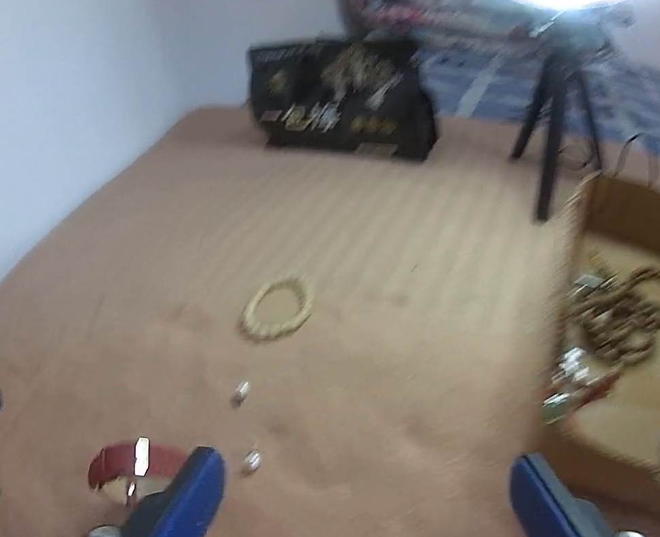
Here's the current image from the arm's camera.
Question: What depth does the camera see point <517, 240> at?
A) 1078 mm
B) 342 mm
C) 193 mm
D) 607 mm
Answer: B)

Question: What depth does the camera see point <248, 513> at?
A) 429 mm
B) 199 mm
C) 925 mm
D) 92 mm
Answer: B)

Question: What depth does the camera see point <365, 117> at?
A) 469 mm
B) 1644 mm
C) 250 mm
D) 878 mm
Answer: A)

